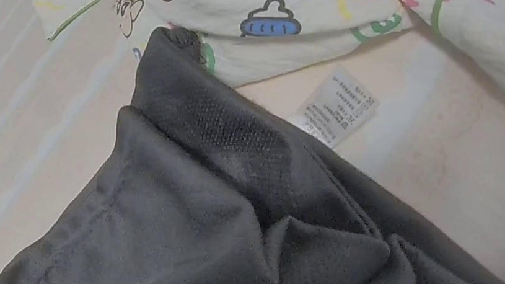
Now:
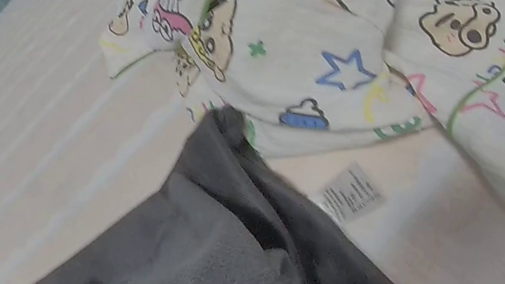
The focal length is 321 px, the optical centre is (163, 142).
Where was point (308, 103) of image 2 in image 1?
[274, 3]
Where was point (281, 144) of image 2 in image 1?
[246, 65]
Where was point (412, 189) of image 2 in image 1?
[403, 96]
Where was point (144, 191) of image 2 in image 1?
[94, 149]
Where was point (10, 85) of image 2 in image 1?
out of view
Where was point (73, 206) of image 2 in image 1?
[20, 181]
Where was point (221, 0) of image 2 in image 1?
out of view
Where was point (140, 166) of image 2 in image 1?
[88, 123]
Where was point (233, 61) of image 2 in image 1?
out of view
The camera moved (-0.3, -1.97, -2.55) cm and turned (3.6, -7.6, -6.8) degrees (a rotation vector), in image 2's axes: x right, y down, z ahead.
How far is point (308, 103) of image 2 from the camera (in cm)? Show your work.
Match in image 1: (274, 3)
Lens distortion: too large to triangulate
Depth: about 12.4 cm
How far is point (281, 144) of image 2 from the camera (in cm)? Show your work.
Match in image 1: (246, 65)
Lens distortion: small
With the camera's turn undone = (246, 65) rotated by (-3.6, 7.6, 6.8) degrees = (300, 96)
Parallax in y = 96 - 144 = -48 px
Pixels from centre = 96 - 142 = -46 px
Depth = (focal length * move down - pixels from centre * move ahead) / parallax = (321 * (-1.97) - (-46) * (-2.55)) / (-48) = (-632.37 - 117.3) / (-48) = -749.67 / (-48) = 15.6 cm
